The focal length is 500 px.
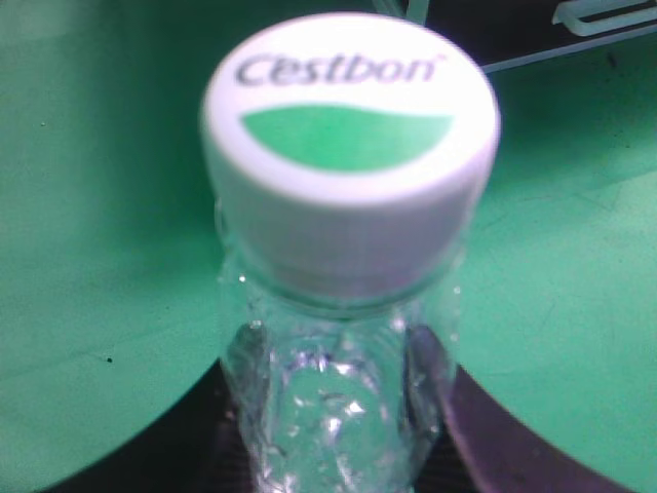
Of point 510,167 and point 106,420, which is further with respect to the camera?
point 510,167

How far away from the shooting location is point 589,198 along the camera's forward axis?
16.73 inches

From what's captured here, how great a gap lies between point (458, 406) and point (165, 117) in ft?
1.41

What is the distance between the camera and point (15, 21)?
0.50m

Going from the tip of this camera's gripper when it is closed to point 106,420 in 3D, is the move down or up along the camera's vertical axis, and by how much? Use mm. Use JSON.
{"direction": "down", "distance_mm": 94}

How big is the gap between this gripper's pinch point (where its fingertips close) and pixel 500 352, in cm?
27.7

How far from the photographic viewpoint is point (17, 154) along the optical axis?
43.2 cm

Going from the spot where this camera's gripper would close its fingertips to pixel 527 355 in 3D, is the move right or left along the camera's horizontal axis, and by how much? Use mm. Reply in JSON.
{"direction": "right", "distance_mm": 140}

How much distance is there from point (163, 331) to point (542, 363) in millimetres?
271

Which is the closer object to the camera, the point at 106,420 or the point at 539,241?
the point at 106,420

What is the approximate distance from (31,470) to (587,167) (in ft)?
1.56

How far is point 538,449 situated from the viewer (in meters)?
0.07

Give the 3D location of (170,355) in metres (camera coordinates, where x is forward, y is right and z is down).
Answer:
(0.357, -0.111, 0.089)

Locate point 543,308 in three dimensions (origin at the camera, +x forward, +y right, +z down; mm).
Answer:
(379, 161, 59)

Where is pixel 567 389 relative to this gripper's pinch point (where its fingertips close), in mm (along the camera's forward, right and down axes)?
(232, 163, 79)

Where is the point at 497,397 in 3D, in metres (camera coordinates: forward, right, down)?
(0.349, 0.116, 0.116)

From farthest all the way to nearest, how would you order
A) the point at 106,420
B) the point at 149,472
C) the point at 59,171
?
the point at 59,171, the point at 106,420, the point at 149,472

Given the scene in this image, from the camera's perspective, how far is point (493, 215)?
416mm

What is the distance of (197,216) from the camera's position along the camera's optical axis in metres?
0.41

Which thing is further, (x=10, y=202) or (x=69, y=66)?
(x=69, y=66)

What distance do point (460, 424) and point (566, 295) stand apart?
347 millimetres

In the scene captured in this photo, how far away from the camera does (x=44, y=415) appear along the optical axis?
337 mm

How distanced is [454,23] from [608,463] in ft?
1.14

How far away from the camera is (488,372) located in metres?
0.36

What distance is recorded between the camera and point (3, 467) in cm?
32.2

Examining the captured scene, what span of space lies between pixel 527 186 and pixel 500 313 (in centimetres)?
12.0

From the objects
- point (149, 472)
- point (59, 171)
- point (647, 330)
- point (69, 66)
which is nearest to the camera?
point (149, 472)
